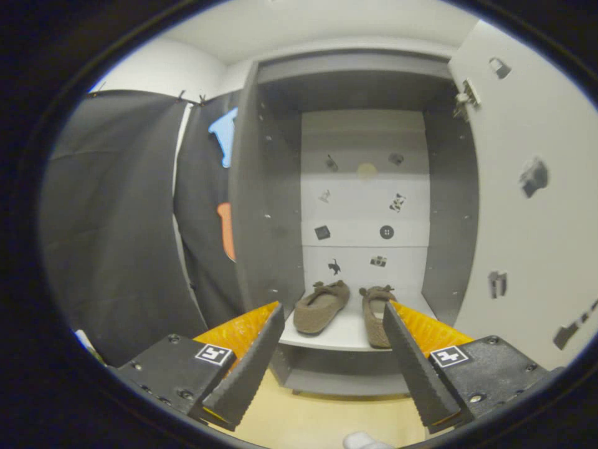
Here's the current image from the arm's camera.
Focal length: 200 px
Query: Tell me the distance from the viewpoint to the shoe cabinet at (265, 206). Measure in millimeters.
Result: 363 millimeters
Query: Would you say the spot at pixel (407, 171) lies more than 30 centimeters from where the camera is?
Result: yes
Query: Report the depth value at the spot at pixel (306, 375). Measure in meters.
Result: 0.379 meters
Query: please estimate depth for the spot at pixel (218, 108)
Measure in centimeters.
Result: 86.5 centimeters
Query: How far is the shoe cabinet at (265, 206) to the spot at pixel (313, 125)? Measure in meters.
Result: 0.337 meters
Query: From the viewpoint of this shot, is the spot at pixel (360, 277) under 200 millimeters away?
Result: no
